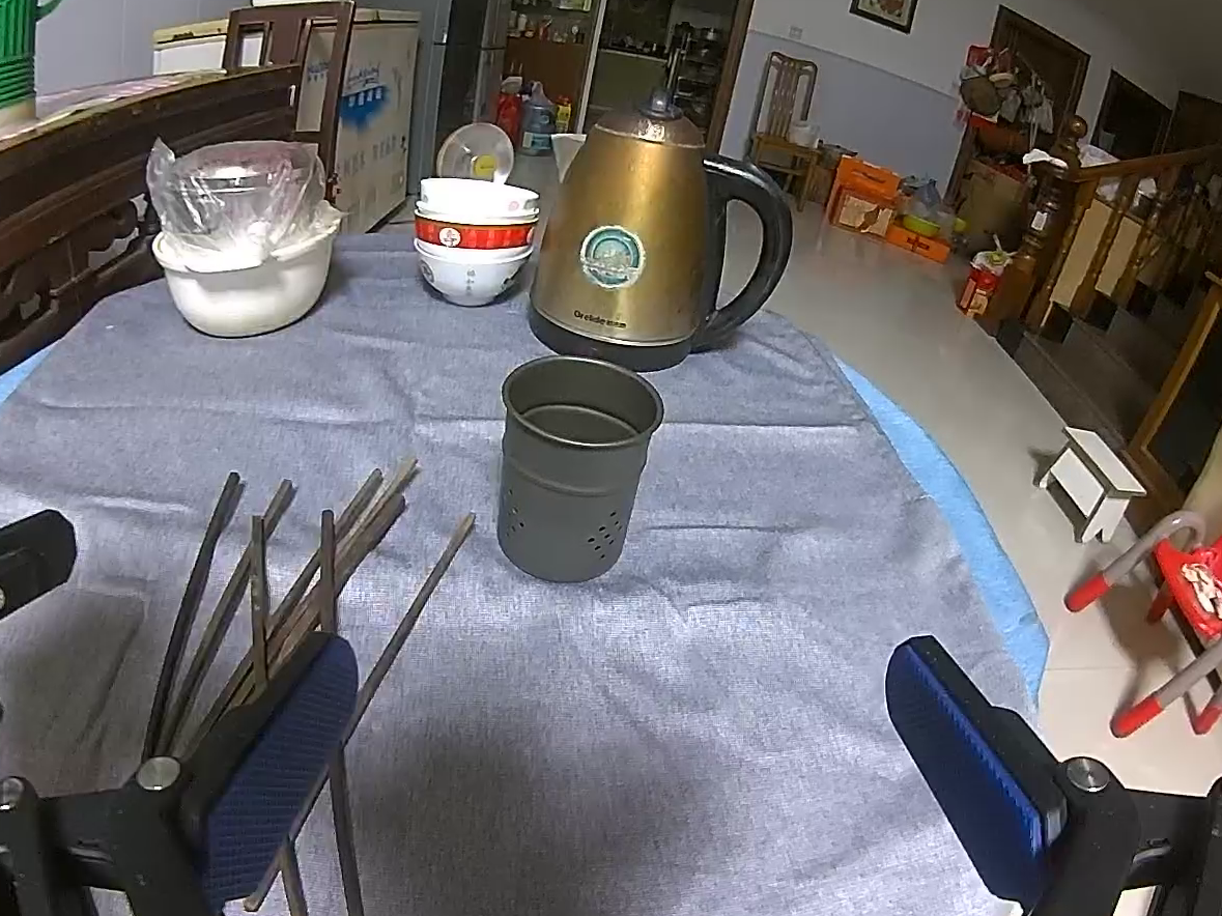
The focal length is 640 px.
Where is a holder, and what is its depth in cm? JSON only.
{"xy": [581, 482], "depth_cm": 30.4}
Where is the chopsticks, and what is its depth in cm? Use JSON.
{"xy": [296, 601], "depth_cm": 29.8}
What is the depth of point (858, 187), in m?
3.79
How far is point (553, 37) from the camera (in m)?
3.89
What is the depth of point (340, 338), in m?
0.52
